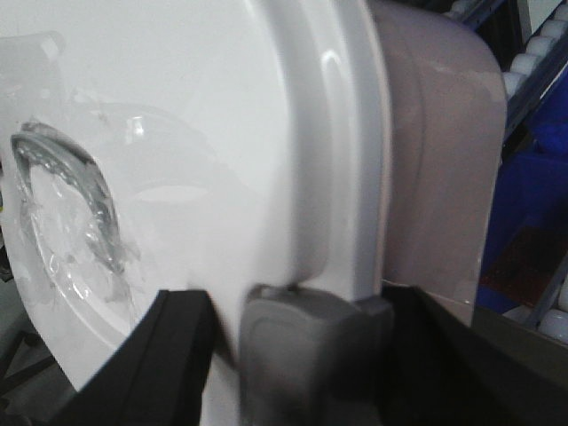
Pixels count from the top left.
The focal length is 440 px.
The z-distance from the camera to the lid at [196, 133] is 4 inches.
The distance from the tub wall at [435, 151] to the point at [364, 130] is 1 inch.
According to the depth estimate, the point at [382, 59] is 3 inches from the camera.
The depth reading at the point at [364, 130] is 3 inches.
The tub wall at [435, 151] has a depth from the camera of 4 inches.
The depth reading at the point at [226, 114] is 4 inches.
